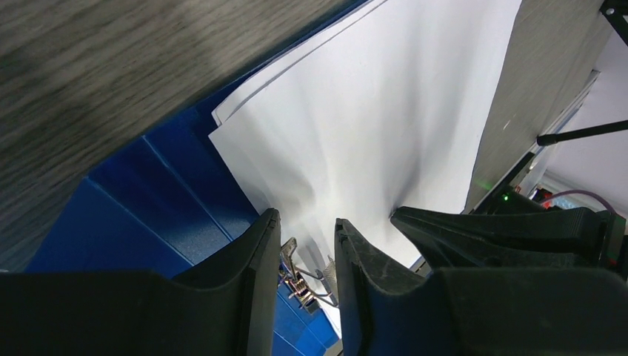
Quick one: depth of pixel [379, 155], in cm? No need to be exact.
19 centimetres.
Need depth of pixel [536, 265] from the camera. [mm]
177 millimetres.
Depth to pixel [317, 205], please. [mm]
173 millimetres.
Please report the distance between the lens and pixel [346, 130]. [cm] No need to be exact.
16 centimetres.
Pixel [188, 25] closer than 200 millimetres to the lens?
Yes.
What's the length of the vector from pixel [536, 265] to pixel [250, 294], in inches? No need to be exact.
7 inches.
